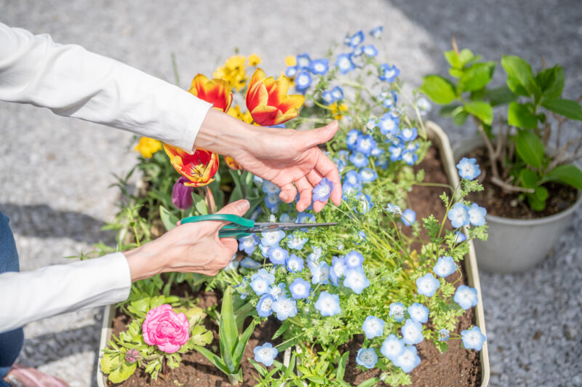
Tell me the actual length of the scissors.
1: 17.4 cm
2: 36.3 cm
1: 17.4 cm
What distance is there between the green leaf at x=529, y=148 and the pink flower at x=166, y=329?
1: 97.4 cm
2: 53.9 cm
2: 53.9 cm
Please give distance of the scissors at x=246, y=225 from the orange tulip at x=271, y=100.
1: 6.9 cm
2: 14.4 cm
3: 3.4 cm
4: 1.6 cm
2: 14.4 cm
